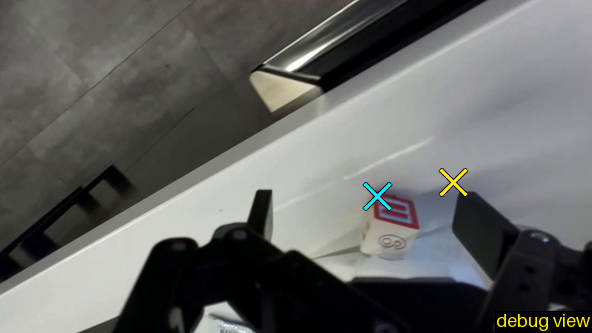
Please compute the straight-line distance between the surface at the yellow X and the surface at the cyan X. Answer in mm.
49 mm
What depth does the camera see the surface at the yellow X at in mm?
221 mm
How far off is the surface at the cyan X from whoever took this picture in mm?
228 mm
